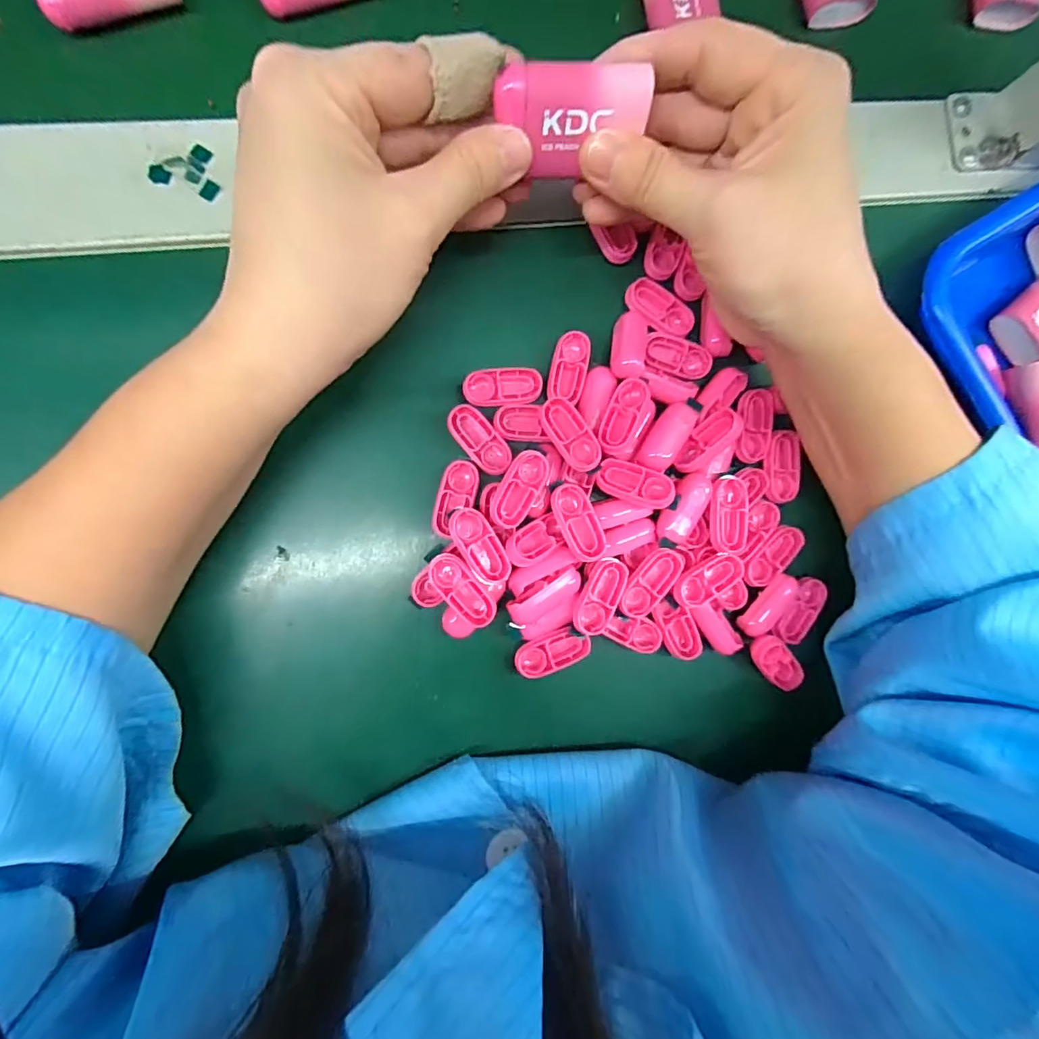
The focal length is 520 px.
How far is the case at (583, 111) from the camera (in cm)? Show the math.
Endpoints: (492, 116), (649, 116)
Physical size ≈ 5.4 cm
Apparent size = 649 - 492 = 157 px
Distance from the camera = focal length × physical size / apparent size = 520 × 5.4 / 157 = 17.9 cm
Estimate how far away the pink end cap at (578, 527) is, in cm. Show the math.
Endpoints: (561, 484), (595, 560)
Physical size ≈ 3.6 cm
Apparent size = √((595 - 561)² + (560 - 484)²) = 83 px
Distance from the camera = focal length × physical size / apparent size = 520 × 3.6 / 83 = 22.6 cm
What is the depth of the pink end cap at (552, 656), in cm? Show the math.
Endpoints: (514, 667), (590, 639)
Physical size ≈ 3.6 cm
Apparent size = √((590 - 514)² + (667 - 639)²) = 81 px
Distance from the camera = focal length × physical size / apparent size = 520 × 3.6 / 81 = 23.1 cm
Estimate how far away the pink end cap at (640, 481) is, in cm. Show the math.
Endpoints: (597, 472), (674, 498)
Physical size ≈ 3.5 cm
Apparent size = √((674 - 597)² + (498 - 472)²) = 81 px
Distance from the camera = focal length × physical size / apparent size = 520 × 3.5 / 81 = 22.5 cm
